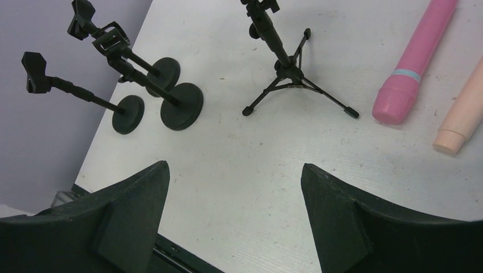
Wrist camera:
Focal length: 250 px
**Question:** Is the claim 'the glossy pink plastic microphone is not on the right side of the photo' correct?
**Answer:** no

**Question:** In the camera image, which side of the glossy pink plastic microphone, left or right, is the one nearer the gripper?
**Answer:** left

